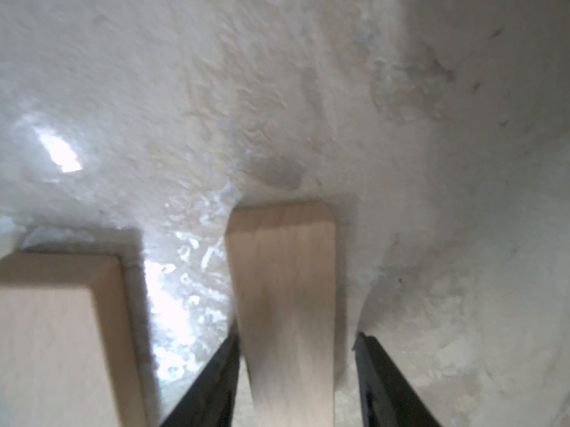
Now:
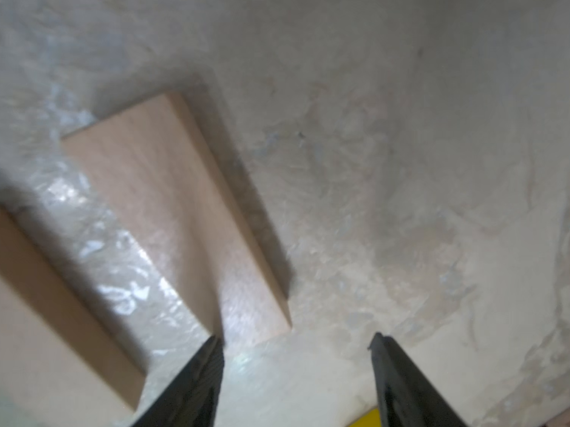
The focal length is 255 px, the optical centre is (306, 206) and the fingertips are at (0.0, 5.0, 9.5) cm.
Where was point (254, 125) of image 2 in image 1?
[368, 262]
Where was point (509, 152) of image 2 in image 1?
[545, 338]
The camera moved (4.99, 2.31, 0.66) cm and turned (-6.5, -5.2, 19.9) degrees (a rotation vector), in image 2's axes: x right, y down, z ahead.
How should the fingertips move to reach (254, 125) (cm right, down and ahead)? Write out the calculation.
Same point in image 1: (368, 262)
Lens distortion: small
With the camera's turn undone = (368, 262) rotated by (6.5, 5.2, -19.9) degrees = (402, 205)
Disparity in x = 402 − 254 = 148 px
Pixels from centre = 402 − 306 = 96 px
Depth = (focal length × move right − pixels from centre × move ahead) / disparity = (255 × 4.99 − 96 × 0.66) / 148 = (1272.45 − 63.36) / 148 = 1209.09 / 148 = 8.2 cm
Right of the camera = (x − centre x) × depth / focal length = (254 − 306) × 8.2 / 255 = -1.7 cm
Down from the camera = (y − centre y) × depth / focal length = (125 − 206) × 8.2 / 255 = -2.6 cm
From the fingertips = (right, down, depth) − fingertips = (-1.7, -2.6, 8.2) − (0.0, 5.0, 9.5) = (-1.7, -7.6, -1.3) cm
Would the fingertips close on that exact spot? no
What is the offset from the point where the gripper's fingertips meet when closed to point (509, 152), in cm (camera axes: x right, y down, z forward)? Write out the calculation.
Same point in image 1: (545, 338)
Lens distortion: small
With the camera's turn undone = (545, 338) rotated by (6.5, 5.2, -19.9) degrees = (612, 218)
Disparity in x = 612 − 509 = 103 px
Pixels from centre = 612 − 306 = 306 px
Depth = (focal length × move right − pixels from centre × move ahead) / disparity = (255 × 4.99 − 306 × 0.66) / 103 = (1272.45 − 201.96) / 103 = 1070.49 / 103 = 10.4 cm
Right of the camera = (x − centre x) × depth / focal length = (509 − 306) × 10.4 / 255 = 8.3 cm
Down from the camera = (y − centre y) × depth / focal length = (152 − 206) × 10.4 / 255 = -2.2 cm
From the fingertips = (right, down, depth) − fingertips = (8.3, -2.2, 10.4) − (0.0, 5.0, 9.5) = (8.3, -7.2, 0.9) cm
Would the fingertips close on that exact spot? no
